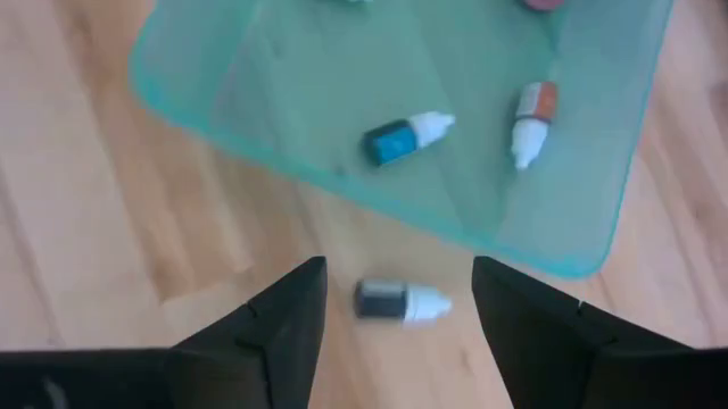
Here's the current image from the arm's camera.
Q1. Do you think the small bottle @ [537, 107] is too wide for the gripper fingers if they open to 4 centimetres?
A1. No.

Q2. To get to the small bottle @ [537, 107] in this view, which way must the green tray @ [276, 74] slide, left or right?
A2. right

